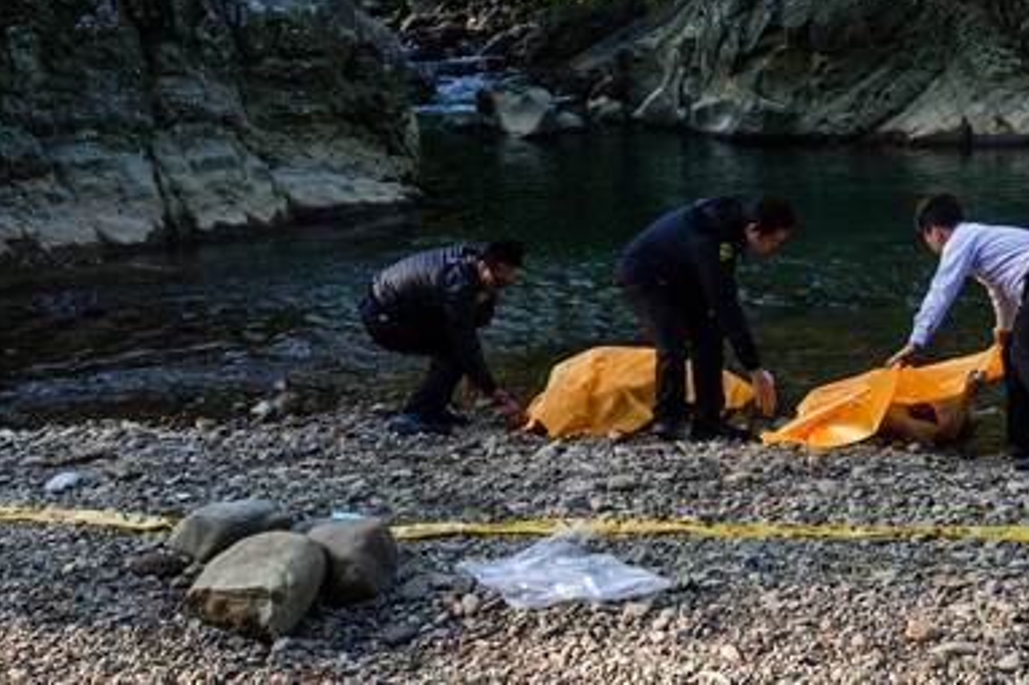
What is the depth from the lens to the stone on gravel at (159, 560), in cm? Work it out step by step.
Opposite edges: (130, 559), (188, 567)
Actual size parallel to the image plane: about 21.7 cm
Size in pixels = sqrt((188 - 130)^2 + (567 - 559)^2) = 59 px
Focal length: about 1940 px
Depth = focal length * actual size / size in pixels = 1940 * 21.7 / 59 = 713.5 cm
